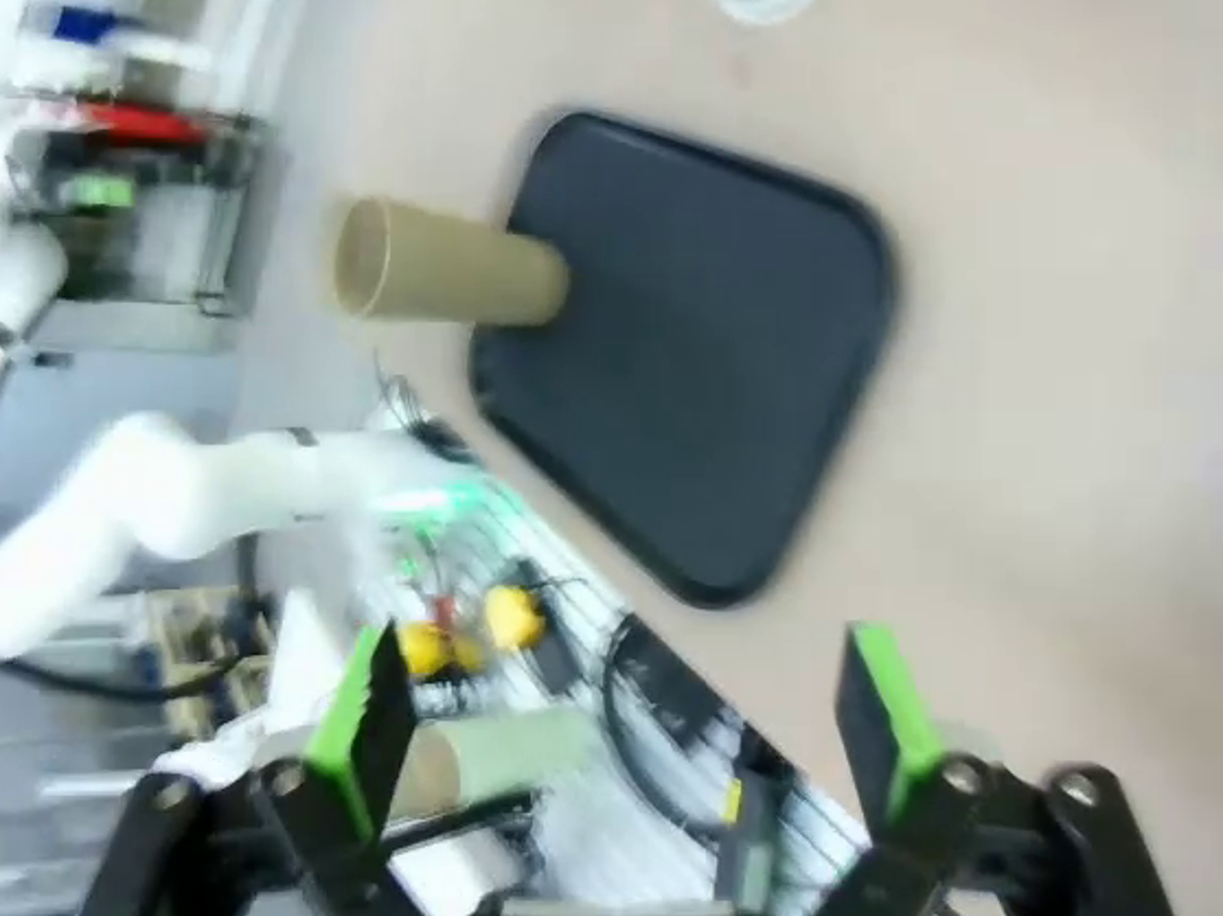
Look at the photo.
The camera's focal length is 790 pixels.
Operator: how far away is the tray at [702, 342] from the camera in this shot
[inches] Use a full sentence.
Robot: The depth of the tray at [702, 342] is 19.2 inches.
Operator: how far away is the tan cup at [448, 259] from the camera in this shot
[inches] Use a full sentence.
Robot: The depth of the tan cup at [448, 259] is 19.7 inches.
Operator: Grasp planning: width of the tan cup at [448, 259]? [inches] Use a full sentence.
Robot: The width of the tan cup at [448, 259] is 2.9 inches.
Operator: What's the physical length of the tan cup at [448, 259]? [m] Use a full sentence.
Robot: Taking its longest dimension, the tan cup at [448, 259] measures about 0.181 meters.
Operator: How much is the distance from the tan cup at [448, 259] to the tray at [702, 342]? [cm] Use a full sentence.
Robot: Measured in 3D, the distance from the tan cup at [448, 259] to the tray at [702, 342] is 17.3 centimeters.
